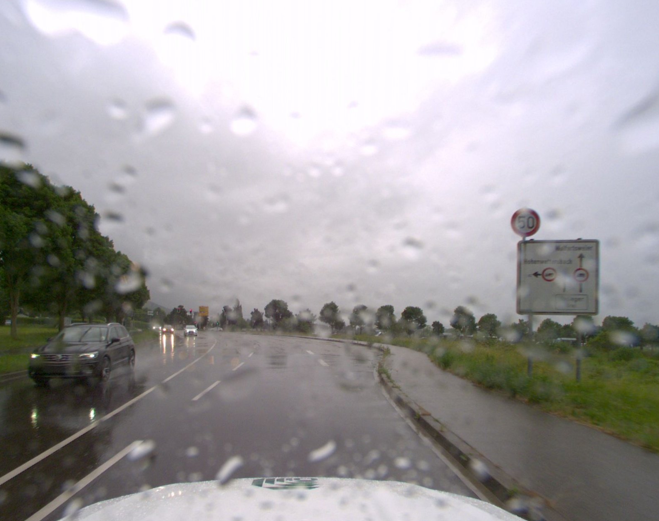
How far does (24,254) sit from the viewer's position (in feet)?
78.2

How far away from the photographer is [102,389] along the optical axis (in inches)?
399

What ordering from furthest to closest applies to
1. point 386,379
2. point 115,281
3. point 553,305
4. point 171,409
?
point 115,281
point 386,379
point 553,305
point 171,409

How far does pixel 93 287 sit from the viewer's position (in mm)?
35307

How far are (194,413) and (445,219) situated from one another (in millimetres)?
6577

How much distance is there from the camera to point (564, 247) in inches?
354

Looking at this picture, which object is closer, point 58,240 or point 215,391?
point 215,391

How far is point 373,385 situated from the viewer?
1003 centimetres

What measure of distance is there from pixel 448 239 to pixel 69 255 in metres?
27.6

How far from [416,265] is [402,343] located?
23232 millimetres

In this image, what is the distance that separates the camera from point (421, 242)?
31.6ft

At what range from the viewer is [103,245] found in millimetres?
34241

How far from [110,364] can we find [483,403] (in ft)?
31.2

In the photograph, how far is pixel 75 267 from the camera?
3008cm

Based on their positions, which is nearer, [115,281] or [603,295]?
[603,295]

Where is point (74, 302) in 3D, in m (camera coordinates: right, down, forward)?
(-24.49, 3.87, 35.69)

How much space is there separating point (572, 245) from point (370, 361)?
240 inches

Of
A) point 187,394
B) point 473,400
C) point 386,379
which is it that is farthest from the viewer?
point 386,379

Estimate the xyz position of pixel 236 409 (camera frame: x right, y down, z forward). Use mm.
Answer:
(-1728, 2686, 6919)

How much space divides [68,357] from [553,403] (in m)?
11.1

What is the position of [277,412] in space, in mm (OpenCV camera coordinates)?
(-933, 2617, 6674)

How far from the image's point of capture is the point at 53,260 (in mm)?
27239
